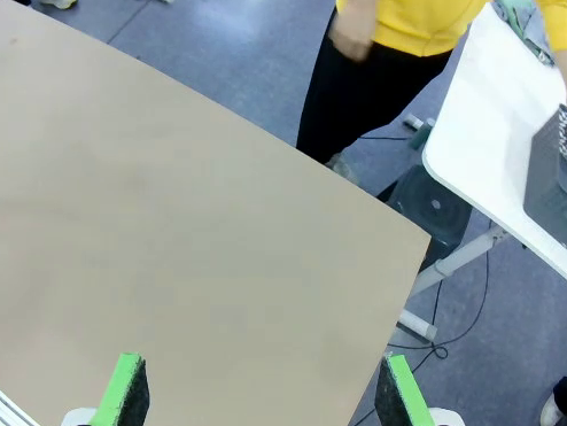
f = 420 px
Please tell me the depth of point (79, 385) as seen from the camera. Give it in feet. Number only.
1.6
Find the depth of point (495, 378). Give it in feet. Number only.
5.1
Of point (504, 338) and point (339, 385), which lies nearer to the camera?
point (339, 385)
